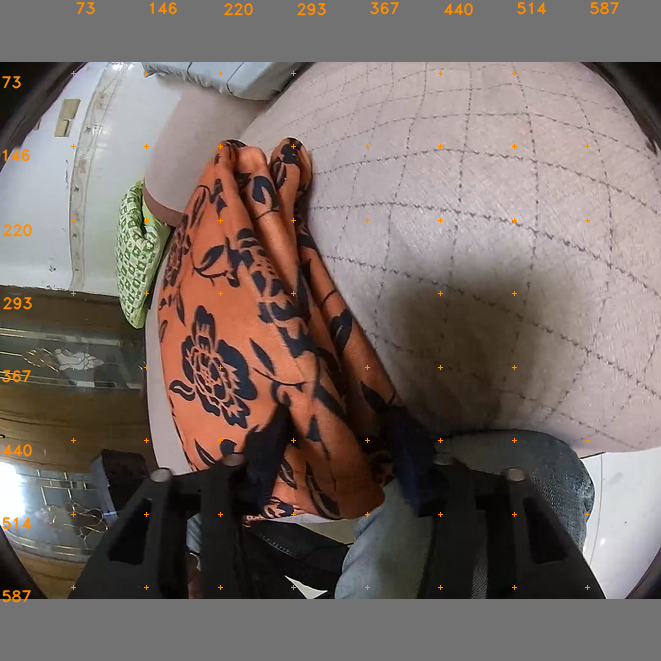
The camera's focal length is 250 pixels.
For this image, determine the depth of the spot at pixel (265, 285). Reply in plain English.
The spot at pixel (265, 285) is at a depth of 11.8 cm.
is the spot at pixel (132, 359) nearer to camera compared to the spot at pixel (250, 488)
nope
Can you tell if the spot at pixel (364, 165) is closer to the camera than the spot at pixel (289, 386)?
nope
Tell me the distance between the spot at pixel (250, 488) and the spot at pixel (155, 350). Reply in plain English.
As the crow flies, the spot at pixel (250, 488) to the spot at pixel (155, 350) is 82.0 cm.
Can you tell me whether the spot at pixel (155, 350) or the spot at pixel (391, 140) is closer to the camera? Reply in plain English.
Between the spot at pixel (391, 140) and the spot at pixel (155, 350), the nearer to the camera turns out to be the spot at pixel (391, 140).
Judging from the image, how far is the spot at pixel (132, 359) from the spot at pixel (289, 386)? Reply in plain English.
Measured point to point, the spot at pixel (132, 359) and the spot at pixel (289, 386) are 156.5 cm apart.
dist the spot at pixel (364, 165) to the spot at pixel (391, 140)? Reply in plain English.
As the crow flies, the spot at pixel (364, 165) to the spot at pixel (391, 140) is 2.7 cm.
